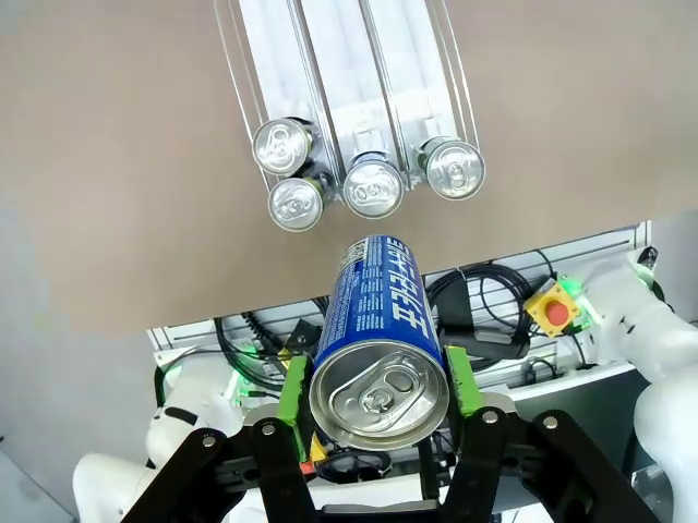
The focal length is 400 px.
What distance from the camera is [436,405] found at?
0.129m

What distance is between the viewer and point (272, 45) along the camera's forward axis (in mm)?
408

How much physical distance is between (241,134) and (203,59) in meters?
0.113

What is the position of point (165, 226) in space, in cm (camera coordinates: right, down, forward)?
(-25.7, -5.7, 51.3)

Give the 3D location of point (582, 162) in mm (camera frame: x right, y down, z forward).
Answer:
(308, -136, 444)

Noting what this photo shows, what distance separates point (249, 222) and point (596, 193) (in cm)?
47.0

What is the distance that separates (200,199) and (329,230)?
179 millimetres

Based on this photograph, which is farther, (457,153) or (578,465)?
(457,153)

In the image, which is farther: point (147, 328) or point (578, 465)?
point (147, 328)

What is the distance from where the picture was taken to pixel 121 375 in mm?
1806

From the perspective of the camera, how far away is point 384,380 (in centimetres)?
13.0

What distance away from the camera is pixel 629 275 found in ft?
1.955

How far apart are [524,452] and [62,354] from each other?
95.92 inches

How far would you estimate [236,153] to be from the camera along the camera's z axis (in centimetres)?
47.0

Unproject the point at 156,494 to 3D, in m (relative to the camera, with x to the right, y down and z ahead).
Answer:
(-0.050, 0.060, 0.083)

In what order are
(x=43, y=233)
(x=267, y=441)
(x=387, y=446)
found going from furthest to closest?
(x=43, y=233), (x=387, y=446), (x=267, y=441)

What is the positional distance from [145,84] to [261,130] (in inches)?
9.54

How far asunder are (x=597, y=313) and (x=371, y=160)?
1.721ft

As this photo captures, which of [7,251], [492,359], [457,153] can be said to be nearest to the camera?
[457,153]

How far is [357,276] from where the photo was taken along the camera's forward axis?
7.19 inches

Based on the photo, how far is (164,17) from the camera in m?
0.401

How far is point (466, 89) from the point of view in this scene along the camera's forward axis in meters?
0.423

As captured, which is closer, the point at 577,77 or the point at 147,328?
the point at 577,77
